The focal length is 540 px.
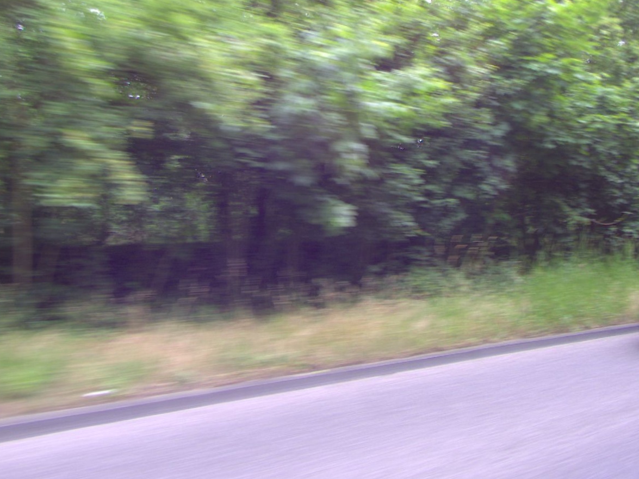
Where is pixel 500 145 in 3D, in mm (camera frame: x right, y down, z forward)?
(3112, -1589, 9739)

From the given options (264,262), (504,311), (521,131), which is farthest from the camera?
(521,131)

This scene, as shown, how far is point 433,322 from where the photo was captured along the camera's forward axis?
6945 millimetres

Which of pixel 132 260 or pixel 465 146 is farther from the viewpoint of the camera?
pixel 465 146

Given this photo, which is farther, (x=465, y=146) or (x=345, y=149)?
(x=465, y=146)

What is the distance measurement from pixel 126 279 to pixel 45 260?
1302mm

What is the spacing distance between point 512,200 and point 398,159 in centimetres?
584

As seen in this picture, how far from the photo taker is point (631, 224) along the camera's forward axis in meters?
12.1

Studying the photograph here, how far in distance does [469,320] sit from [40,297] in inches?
212

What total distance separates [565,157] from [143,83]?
8100 millimetres

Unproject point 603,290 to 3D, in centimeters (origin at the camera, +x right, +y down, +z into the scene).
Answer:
(454, 77, 927)

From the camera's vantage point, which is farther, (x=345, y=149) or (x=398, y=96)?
(x=398, y=96)

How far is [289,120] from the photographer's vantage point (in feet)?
18.4

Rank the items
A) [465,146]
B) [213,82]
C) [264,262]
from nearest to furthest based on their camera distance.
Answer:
[213,82] → [264,262] → [465,146]

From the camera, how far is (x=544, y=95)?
942cm

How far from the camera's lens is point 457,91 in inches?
321

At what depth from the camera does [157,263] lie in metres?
8.37

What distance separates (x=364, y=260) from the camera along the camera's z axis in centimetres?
1024

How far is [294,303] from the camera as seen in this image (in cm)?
829

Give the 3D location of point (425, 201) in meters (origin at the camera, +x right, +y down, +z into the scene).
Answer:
(1.88, -0.65, 9.94)

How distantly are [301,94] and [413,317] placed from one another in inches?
122

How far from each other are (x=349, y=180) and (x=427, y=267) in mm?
3340

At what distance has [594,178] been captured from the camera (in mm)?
12589
